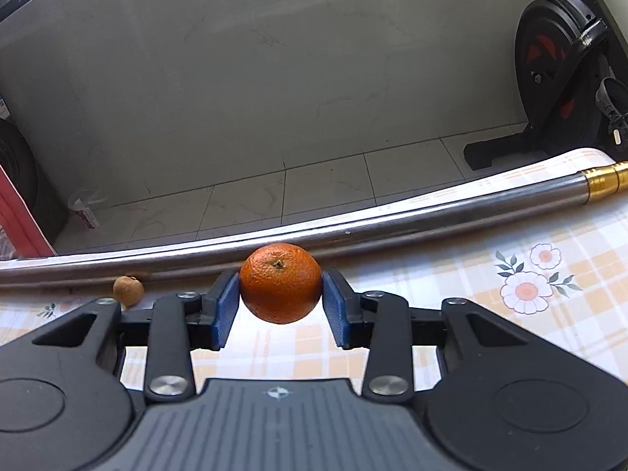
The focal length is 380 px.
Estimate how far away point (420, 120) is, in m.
1.25
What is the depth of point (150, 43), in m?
1.17
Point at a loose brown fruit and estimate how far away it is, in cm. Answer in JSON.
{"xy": [129, 290], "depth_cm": 30.8}
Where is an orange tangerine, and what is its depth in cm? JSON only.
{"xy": [281, 282], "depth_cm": 13.3}
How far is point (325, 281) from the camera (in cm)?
13.7
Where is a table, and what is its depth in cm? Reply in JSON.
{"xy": [582, 306], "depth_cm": 17.8}
